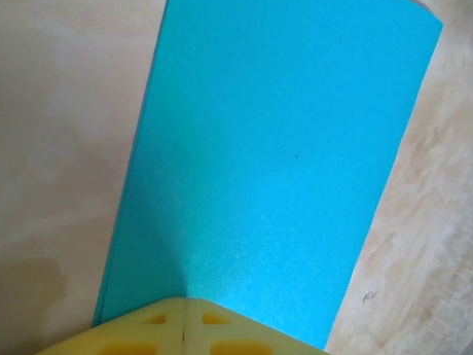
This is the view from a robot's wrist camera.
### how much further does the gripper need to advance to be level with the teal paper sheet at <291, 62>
about 0.018 m

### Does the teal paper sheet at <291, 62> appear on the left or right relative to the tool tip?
right

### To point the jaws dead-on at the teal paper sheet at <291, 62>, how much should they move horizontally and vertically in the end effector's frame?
0.023 m right, then 0.055 m up

